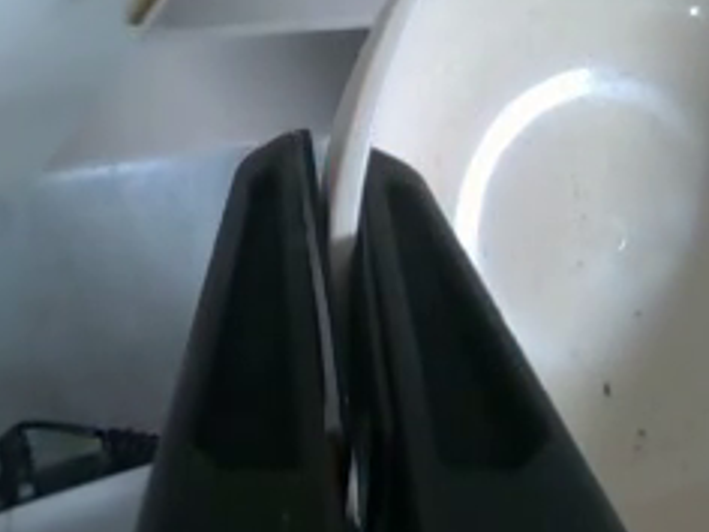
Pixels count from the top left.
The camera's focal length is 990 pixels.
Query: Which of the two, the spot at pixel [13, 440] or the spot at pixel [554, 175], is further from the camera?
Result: That's the spot at pixel [13, 440].
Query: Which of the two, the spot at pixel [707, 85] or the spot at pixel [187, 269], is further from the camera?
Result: That's the spot at pixel [187, 269].
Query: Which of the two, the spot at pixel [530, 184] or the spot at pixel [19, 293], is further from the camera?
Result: That's the spot at pixel [19, 293].
